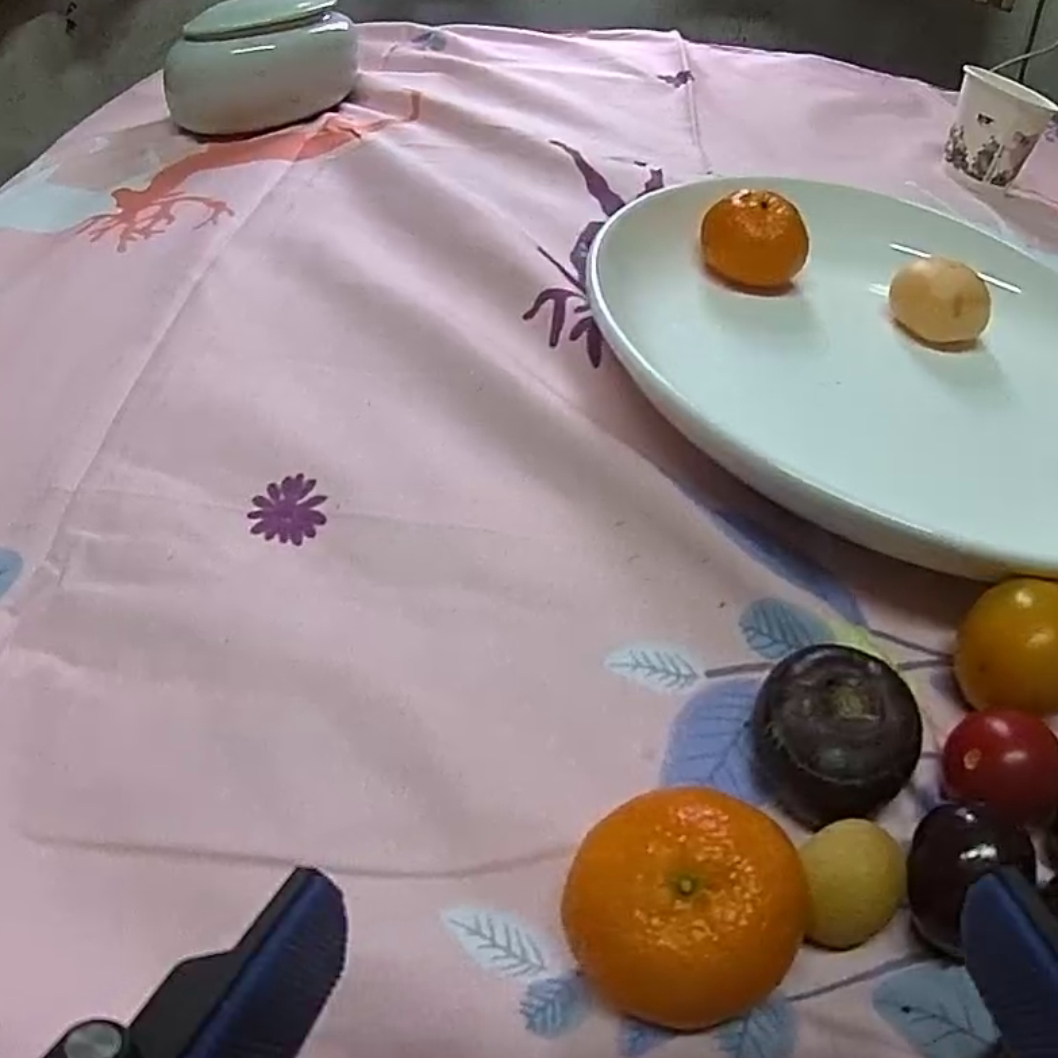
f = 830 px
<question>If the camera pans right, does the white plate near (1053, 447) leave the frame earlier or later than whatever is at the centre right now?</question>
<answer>Later</answer>
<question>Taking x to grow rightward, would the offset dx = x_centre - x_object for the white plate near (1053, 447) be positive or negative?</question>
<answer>Negative</answer>
